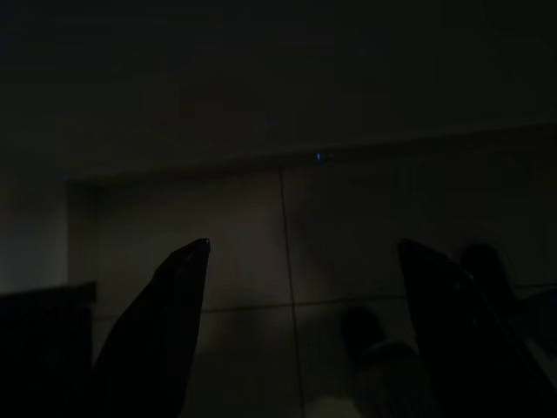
1. Pixel (289, 210) — depth?
A: 1027 millimeters B: 658 millimeters C: 422 millimeters
B: 658 millimeters
2. Let me know the depth of pixel (201, 248).
A: 180 millimeters B: 103 millimeters
B: 103 millimeters
3. is the camera less than 1000 millimeters away from pixel (345, 304)
A: No B: Yes
B: Yes
4. Judging from the image, how far is pixel (501, 257) from pixel (201, 248)?
A: 935 millimeters B: 652 millimeters
B: 652 millimeters
5. Quick one: depth of pixel (501, 257)?
A: 609 millimeters B: 1219 millimeters
A: 609 millimeters
6. What's the distance from my viewpoint to pixel (289, 289)?
A: 1212 millimeters B: 325 millimeters C: 628 millimeters D: 2340 millimeters
C: 628 millimeters
7. Find the depth of pixel (100, 287).
A: 1063 millimeters B: 421 millimeters C: 669 millimeters
C: 669 millimeters
